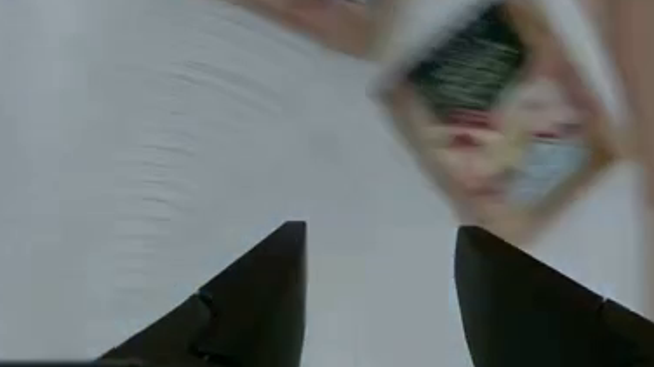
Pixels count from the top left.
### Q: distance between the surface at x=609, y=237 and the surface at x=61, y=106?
Approximately 0.205 m

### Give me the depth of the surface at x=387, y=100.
Approximately 0.196 m

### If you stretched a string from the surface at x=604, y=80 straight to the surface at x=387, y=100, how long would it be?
Approximately 0.085 m

